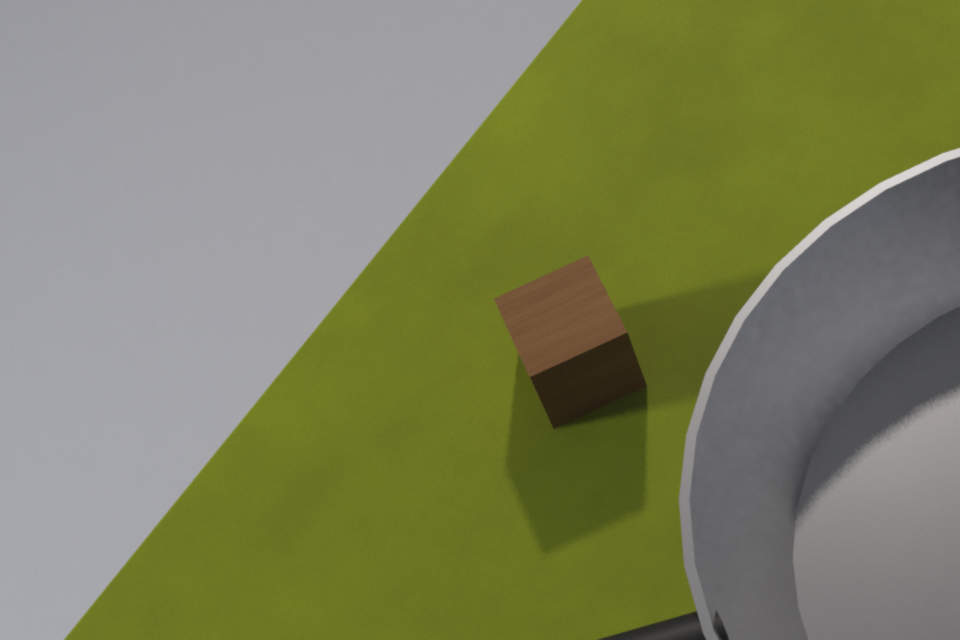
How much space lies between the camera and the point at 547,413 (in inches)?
24.96

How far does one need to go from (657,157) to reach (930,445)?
0.149 metres

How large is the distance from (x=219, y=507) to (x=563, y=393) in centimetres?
12.2

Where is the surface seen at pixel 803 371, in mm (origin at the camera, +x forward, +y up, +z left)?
(607, -16, -98)

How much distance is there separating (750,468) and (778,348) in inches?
1.51

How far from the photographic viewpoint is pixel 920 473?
59.7 centimetres

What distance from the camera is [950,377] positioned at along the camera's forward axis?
0.612m

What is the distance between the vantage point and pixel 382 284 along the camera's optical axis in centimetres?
69.1

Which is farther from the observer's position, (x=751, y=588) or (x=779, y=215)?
(x=779, y=215)

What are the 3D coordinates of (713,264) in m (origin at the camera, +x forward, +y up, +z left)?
(0.661, 0.018, -0.077)

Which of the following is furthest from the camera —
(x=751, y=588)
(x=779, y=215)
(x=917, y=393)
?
(x=779, y=215)

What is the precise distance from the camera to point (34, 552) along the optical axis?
61.22 inches

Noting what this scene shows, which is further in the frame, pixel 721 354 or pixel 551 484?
pixel 551 484

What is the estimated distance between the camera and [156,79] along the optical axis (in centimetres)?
179.9

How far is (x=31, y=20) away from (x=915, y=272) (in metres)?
1.408

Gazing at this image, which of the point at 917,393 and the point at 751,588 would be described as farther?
the point at 917,393

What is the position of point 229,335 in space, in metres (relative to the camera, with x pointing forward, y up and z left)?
(1.621, -0.013, 0.203)

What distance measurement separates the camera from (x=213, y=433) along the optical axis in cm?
157.3

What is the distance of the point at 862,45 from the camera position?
27.33 inches

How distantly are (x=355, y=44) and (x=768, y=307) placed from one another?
1.203m

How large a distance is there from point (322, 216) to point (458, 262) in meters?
0.985

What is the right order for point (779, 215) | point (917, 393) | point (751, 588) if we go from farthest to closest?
1. point (779, 215)
2. point (917, 393)
3. point (751, 588)

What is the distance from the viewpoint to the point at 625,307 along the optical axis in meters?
0.661
